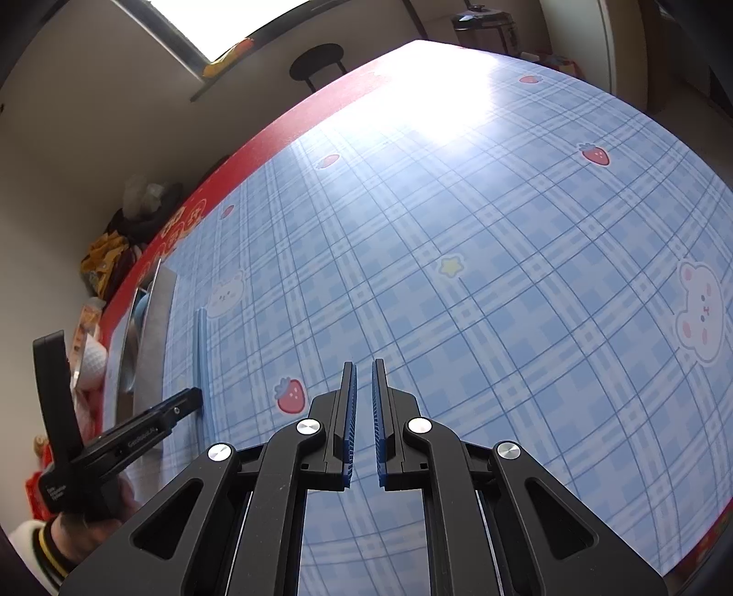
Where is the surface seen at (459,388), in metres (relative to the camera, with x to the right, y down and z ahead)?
(0.050, 0.043, 0.135)

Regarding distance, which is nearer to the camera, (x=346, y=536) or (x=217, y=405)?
(x=346, y=536)

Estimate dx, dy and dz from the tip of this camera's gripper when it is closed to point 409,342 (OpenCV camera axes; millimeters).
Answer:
(27, -15, 30)

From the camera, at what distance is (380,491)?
0.128 metres

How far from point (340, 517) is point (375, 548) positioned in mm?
29

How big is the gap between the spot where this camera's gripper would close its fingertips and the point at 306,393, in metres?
0.065

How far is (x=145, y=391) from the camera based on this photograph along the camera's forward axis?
0.245m

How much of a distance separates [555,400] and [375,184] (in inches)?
8.45

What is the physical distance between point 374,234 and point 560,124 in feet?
0.669

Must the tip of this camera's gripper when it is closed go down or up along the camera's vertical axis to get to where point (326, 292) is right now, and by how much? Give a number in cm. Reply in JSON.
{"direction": "up", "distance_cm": 4.5}

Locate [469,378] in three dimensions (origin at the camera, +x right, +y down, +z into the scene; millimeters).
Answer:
(56, 38, 135)

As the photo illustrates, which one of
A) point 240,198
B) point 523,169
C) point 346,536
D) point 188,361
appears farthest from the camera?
point 240,198

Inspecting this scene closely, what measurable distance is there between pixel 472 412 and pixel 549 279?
0.084 m

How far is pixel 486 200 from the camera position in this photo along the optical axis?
17.3cm

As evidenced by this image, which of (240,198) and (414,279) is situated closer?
(414,279)

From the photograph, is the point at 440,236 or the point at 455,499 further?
the point at 440,236

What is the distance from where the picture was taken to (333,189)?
0.856 ft

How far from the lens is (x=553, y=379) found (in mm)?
112

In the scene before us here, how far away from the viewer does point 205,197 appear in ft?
1.567

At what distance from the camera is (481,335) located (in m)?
0.141

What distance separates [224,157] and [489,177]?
4.162 ft

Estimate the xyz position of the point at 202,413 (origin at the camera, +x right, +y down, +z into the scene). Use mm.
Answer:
(-145, 99, 215)

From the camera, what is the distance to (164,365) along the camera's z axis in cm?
29.1

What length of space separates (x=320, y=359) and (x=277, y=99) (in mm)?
1263

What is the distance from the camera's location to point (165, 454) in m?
0.227

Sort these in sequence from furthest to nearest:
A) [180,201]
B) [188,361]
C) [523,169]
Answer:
[180,201] → [188,361] → [523,169]

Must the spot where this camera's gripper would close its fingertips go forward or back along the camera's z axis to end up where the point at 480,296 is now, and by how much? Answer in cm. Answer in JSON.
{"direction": "forward", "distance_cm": 2.1}
